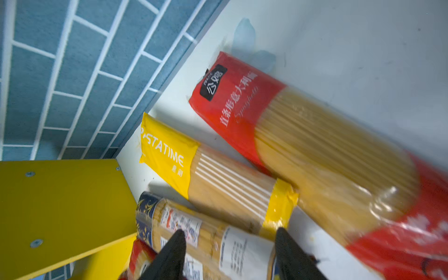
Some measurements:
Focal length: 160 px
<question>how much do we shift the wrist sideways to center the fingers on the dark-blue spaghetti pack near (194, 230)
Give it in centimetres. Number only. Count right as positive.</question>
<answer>-3.7</answer>
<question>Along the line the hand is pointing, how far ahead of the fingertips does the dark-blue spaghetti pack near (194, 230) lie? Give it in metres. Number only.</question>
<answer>0.062</answer>
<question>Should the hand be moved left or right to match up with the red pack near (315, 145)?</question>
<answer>right</answer>
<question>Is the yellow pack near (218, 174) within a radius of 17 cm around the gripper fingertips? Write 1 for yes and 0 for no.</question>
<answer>1</answer>
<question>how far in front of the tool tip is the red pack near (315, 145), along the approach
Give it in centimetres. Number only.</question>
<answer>5.0</answer>
